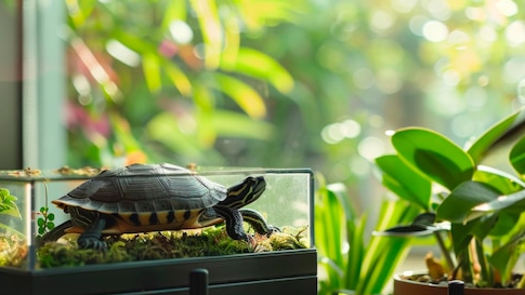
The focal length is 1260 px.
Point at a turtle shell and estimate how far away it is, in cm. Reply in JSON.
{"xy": [146, 198], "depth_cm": 123.5}
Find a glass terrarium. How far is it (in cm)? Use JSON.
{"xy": [109, 259], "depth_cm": 119.4}
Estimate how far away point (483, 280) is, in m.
1.504
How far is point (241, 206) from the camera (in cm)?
132.2
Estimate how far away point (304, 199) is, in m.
1.359
